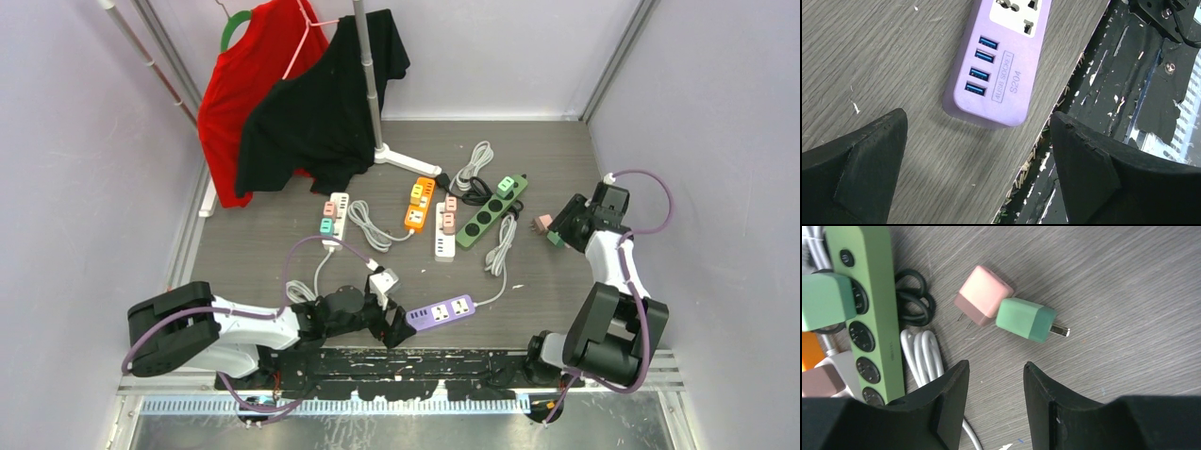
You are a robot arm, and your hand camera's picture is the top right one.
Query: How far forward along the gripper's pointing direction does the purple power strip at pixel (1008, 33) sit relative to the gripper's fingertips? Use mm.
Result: 55 millimeters
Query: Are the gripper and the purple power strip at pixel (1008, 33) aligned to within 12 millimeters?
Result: no
